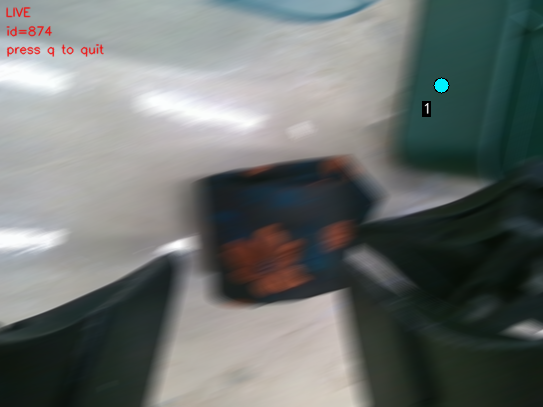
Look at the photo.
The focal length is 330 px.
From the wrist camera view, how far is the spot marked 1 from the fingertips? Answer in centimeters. 18.3 cm.
